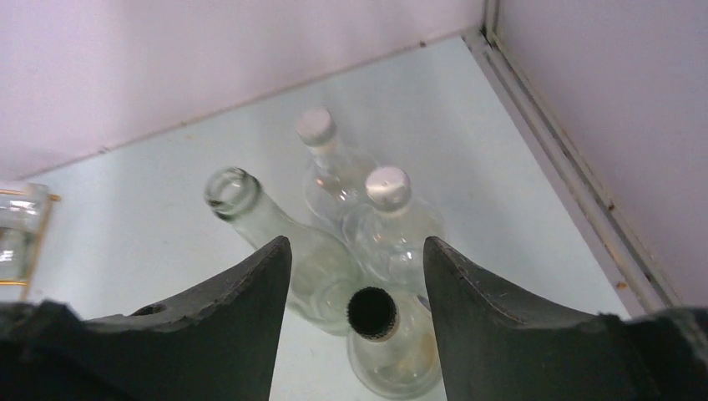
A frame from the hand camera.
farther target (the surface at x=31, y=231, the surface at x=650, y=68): surface at x=31, y=231
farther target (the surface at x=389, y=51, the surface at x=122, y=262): surface at x=389, y=51
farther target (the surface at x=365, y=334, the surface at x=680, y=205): surface at x=680, y=205
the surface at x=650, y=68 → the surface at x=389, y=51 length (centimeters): 42.5
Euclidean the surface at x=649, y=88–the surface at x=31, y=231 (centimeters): 89.3
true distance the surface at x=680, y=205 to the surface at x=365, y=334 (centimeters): 39.7
